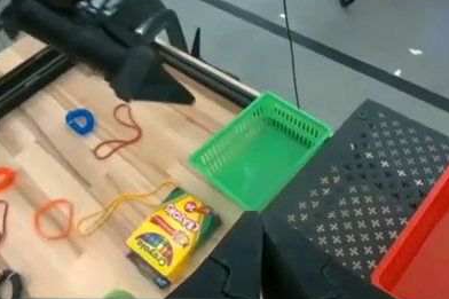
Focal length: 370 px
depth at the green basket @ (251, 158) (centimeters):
52
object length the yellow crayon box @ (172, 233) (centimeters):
11
